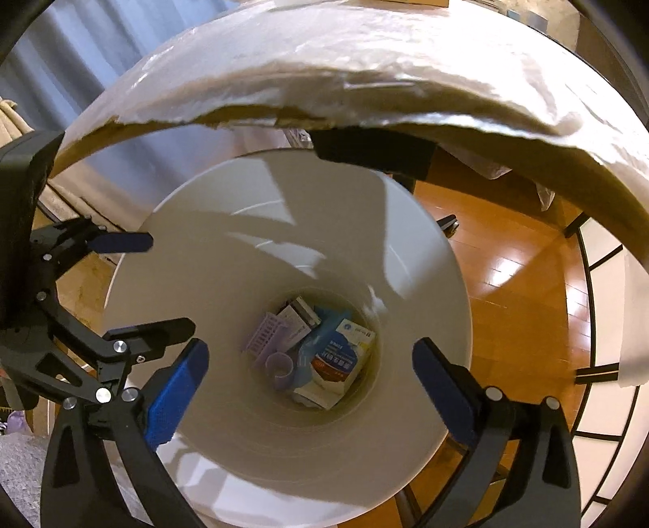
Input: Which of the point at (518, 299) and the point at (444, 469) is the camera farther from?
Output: the point at (518, 299)
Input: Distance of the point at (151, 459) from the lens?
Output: 3.8 cm
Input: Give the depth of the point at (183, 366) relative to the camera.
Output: 8.2 cm
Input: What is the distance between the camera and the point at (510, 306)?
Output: 88.7 cm
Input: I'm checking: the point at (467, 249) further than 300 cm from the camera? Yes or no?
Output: no
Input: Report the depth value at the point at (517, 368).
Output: 77.0 cm
